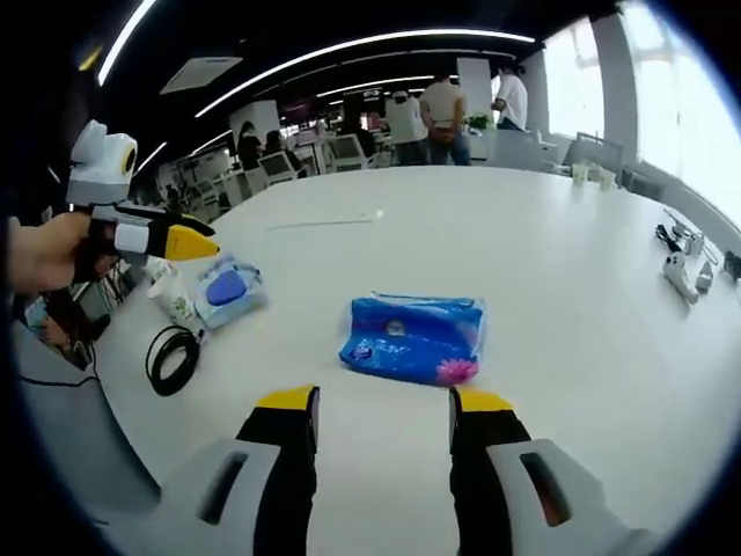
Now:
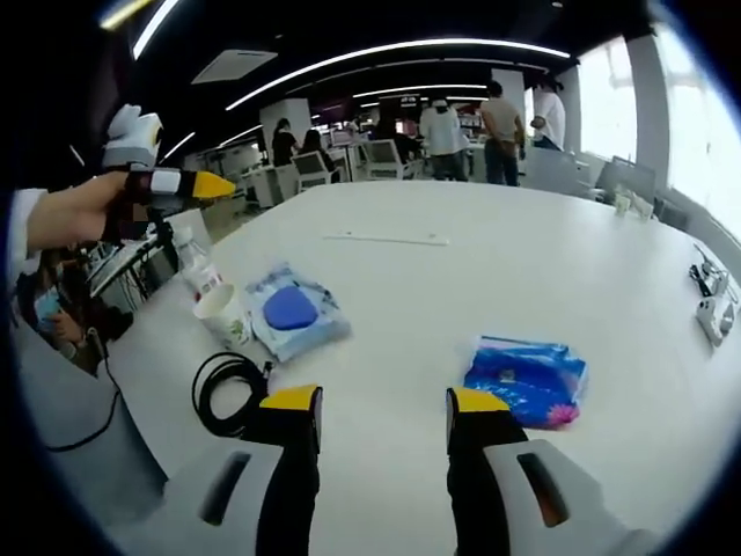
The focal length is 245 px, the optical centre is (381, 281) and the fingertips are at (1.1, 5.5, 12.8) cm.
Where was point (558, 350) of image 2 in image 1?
[464, 304]
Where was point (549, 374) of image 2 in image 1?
[446, 327]
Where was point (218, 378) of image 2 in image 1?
[168, 349]
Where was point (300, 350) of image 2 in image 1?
[227, 318]
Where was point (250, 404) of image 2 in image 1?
[184, 365]
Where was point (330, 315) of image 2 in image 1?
[254, 289]
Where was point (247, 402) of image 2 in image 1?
[182, 363]
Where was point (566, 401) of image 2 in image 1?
[465, 355]
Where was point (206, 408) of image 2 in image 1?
[157, 375]
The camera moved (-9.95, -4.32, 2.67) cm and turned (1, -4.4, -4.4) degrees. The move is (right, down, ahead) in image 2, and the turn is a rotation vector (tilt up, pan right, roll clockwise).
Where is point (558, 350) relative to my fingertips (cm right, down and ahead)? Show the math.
Same point in image 1: (464, 304)
Lens distortion: too large to triangulate
Estimated depth: about 21.6 cm
Right of the camera: about 20.1 cm
Down from the camera: about 7.8 cm
Offset = (right, down, depth) - fingertips = (20.1, 7.8, 21.6) - (1.1, 5.5, 12.8) = (19.0, 2.3, 8.8) cm
Between the fingers? no
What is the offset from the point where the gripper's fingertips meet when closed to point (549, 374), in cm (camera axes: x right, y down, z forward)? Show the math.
Same point in image 1: (446, 327)
Lens distortion: too large to triangulate
Estimated depth: about 19.4 cm
Right of the camera: about 17.2 cm
Down from the camera: about 9.6 cm
Offset = (right, down, depth) - fingertips = (17.2, 9.6, 19.4) - (1.1, 5.5, 12.8) = (16.1, 4.1, 6.6) cm
Between the fingers? no
